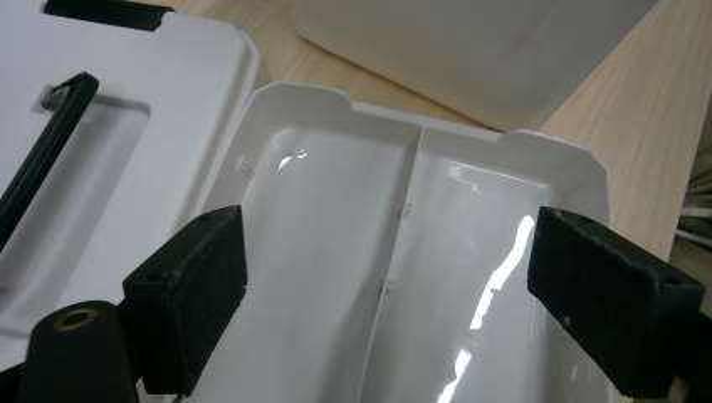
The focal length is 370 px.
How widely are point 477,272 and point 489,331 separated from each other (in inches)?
1.07

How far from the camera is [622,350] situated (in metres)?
0.072

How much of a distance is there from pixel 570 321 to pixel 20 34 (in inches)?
10.97

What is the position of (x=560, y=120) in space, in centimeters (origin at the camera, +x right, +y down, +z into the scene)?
(11.9, -4.8, 21.2)

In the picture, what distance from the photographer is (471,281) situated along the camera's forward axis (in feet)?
0.576

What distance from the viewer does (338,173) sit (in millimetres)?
196

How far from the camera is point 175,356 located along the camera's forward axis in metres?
0.068

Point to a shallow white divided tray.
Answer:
(336, 219)

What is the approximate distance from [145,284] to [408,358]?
0.422 ft

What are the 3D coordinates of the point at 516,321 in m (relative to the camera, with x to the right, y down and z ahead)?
(0.075, 0.056, 0.169)

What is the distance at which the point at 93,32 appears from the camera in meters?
0.193

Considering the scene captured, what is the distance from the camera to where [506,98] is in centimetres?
17.6

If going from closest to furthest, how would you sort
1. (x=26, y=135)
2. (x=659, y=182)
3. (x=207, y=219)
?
1. (x=207, y=219)
2. (x=26, y=135)
3. (x=659, y=182)

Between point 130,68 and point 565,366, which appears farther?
point 130,68

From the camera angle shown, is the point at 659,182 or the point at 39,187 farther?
the point at 659,182

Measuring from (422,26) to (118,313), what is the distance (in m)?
0.160

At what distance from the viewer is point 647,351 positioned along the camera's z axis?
6.8 cm

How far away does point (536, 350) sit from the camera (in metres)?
0.164
